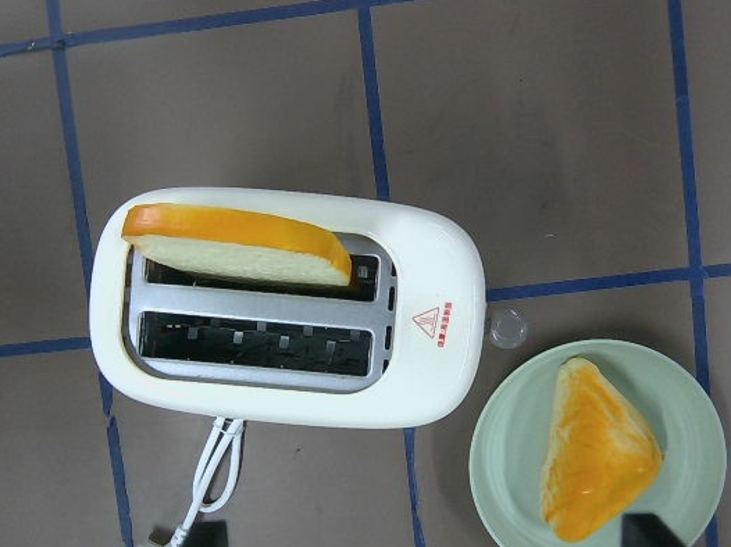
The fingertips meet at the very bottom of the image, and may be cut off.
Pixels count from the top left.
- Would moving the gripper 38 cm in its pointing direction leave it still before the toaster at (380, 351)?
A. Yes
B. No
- B.
